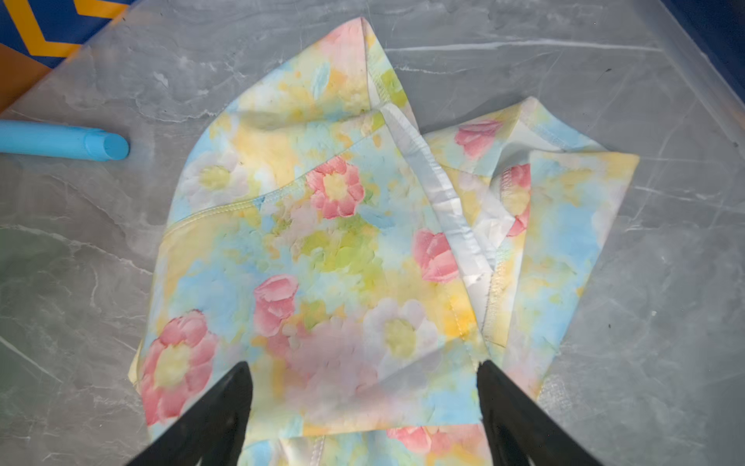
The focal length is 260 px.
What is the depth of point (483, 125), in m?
0.189
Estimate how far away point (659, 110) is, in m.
0.185
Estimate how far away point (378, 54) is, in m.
0.206
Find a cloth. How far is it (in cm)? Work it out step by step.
Location: (358, 264)
Opposite edges: (175, 192), (553, 356)
Size in pixels = √((553 − 175)² + (356 − 192)²) = 412 px
Real size ≈ 29.6 cm
Distance from the camera = focal length × real size / size in pixels = 260 × 29.6 / 412 = 18.7 cm
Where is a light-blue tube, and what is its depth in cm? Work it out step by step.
Location: (58, 143)
Opposite edges: (62, 157), (65, 126)
Size in pixels = √((65 − 62)² + (157 − 126)²) = 31 px
Real size ≈ 3.0 cm
Distance from the camera = focal length × real size / size in pixels = 260 × 3.0 / 31 = 25.2 cm
